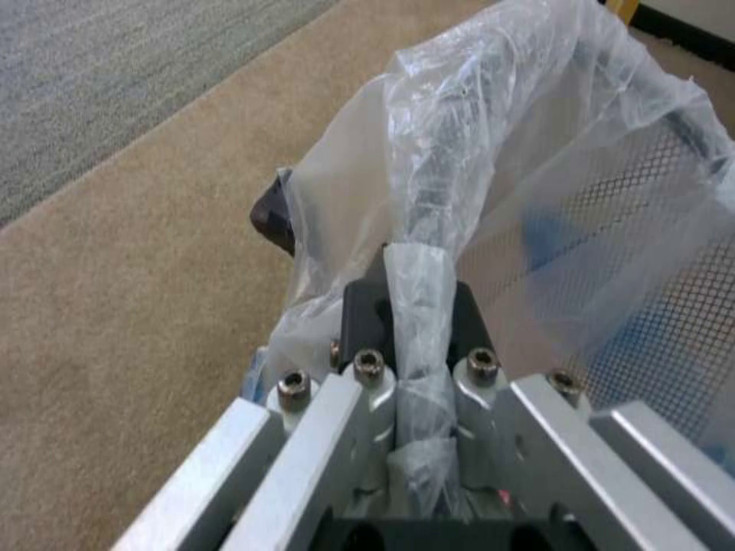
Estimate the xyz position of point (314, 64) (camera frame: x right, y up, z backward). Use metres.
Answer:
(-0.093, 0.286, -0.664)

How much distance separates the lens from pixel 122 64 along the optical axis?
1.907 feet

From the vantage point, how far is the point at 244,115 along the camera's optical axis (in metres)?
0.557

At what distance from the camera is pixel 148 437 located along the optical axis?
314 millimetres

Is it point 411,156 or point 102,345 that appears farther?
point 102,345

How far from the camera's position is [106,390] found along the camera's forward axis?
12.87 inches

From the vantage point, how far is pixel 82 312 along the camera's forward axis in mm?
359

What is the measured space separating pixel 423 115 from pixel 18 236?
472 millimetres

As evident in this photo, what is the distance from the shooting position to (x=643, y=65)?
15.2 cm

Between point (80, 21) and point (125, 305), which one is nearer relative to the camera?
point (125, 305)

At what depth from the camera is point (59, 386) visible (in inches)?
12.68

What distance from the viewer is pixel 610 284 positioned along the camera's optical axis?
0.648ft

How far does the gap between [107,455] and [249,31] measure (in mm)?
606

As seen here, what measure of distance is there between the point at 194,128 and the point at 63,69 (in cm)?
22.6

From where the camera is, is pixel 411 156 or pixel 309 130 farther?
pixel 309 130

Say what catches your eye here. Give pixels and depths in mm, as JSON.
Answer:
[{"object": "translucent bag liner", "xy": [490, 153], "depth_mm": 121}]

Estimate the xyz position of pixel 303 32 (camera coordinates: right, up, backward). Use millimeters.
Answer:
(-123, 360, -726)

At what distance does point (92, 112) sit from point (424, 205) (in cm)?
58.9
